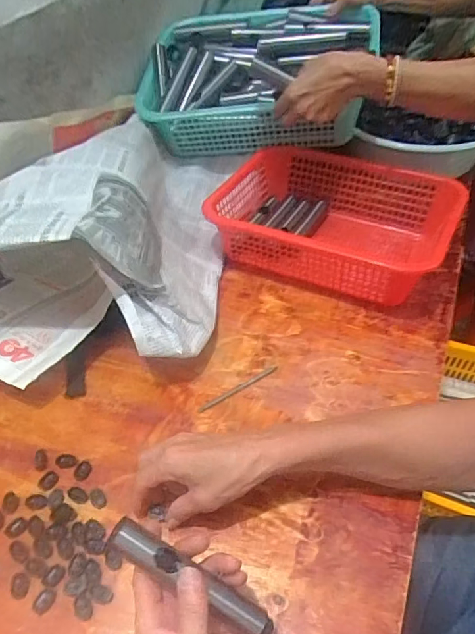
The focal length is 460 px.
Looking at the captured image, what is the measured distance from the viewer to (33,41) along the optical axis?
2.035ft

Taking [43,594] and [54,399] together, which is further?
[54,399]

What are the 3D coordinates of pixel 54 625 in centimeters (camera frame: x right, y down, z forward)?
(-15.9, 26.9, 35.6)

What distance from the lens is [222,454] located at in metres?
0.397

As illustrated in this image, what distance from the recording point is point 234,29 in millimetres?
804

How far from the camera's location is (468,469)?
390 millimetres

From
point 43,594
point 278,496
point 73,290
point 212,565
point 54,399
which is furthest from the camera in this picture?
point 73,290

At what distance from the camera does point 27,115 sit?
64.3cm

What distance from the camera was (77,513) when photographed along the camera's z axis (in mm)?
431

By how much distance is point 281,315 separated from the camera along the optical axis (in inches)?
25.39

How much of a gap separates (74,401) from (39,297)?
0.161 metres

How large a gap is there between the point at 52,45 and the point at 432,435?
657 millimetres

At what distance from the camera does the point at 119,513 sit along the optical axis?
1.413 feet

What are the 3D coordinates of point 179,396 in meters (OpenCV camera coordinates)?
(-0.070, 0.102, 0.547)

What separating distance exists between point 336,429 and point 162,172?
52.7cm

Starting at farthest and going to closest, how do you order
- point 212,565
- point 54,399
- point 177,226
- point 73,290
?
1. point 177,226
2. point 73,290
3. point 54,399
4. point 212,565

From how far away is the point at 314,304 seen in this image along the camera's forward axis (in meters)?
0.658

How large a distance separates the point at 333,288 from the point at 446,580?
15.55 inches

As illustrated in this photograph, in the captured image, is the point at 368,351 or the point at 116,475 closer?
the point at 116,475

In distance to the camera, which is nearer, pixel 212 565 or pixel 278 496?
pixel 212 565

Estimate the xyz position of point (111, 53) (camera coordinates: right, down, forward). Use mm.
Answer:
(-184, -372, 740)

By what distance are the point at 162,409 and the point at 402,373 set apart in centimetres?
29.7

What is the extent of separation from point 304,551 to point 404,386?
241 mm
